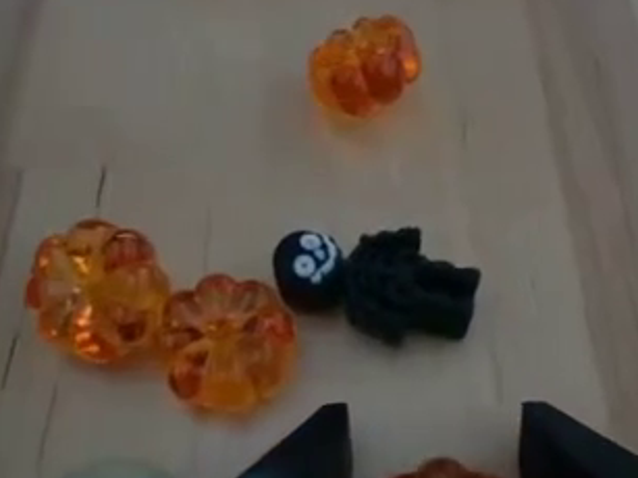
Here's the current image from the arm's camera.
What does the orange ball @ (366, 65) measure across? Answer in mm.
22 millimeters.
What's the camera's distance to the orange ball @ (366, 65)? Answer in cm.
13.3 centimeters.
